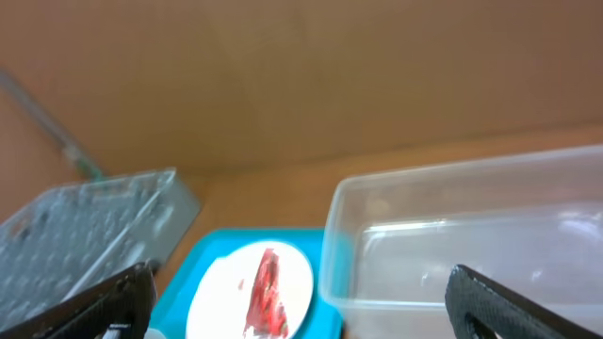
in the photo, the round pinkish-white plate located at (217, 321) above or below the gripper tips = below
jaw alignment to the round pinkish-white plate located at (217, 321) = 11.6 cm to the left and 30.2 cm down
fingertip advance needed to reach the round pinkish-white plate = 22.6 cm
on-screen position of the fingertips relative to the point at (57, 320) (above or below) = above
